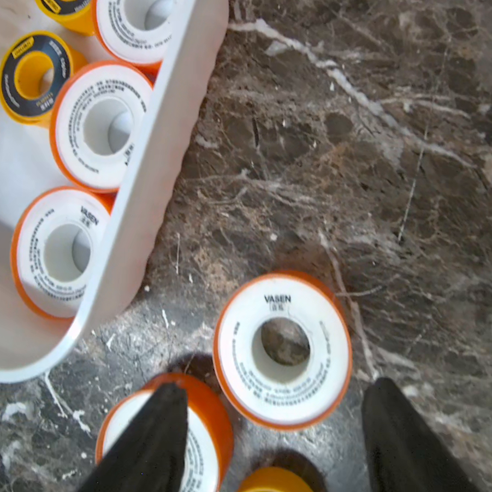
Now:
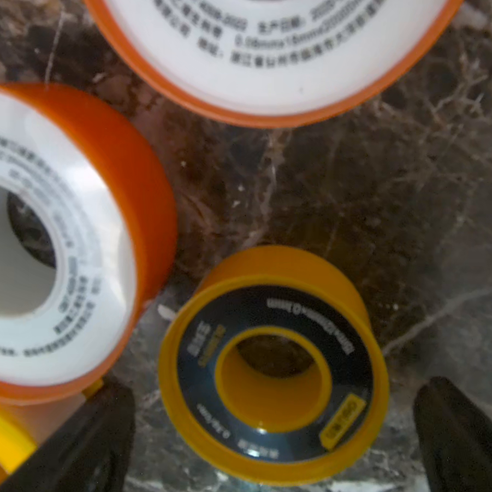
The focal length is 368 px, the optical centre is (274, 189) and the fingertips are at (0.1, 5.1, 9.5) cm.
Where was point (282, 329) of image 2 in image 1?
out of view
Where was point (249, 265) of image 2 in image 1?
[264, 480]
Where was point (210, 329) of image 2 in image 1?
out of view
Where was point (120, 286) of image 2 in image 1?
[209, 483]
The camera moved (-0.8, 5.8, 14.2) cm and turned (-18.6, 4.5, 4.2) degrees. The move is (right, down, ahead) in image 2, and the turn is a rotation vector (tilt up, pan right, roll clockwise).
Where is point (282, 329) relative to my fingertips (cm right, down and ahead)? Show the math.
In image 1: out of view, so can't triangulate
Estimated depth ~ 8.8 cm
Right of the camera ~ 0.2 cm
Down from the camera ~ 3.1 cm
From the fingertips = (right, down, depth) - fingertips = (0.2, 3.1, 8.8) - (0.1, 5.1, 9.5) = (0.1, -2.0, -0.7) cm
If I closed now, would that point be between the fingertips? no
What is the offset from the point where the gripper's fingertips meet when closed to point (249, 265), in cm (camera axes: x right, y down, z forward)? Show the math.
In image 1: (264, 480)
Lens distortion: small, but non-square pixels can throw off triangulation
Estimated depth ~ 9.0 cm
Right of the camera ~ -0.6 cm
Down from the camera ~ 1.7 cm
From the fingertips = (right, down, depth) - fingertips = (-0.6, 1.7, 9.0) - (0.1, 5.1, 9.5) = (-0.7, -3.4, -0.5) cm
If I closed now, would that point be between the fingertips? no
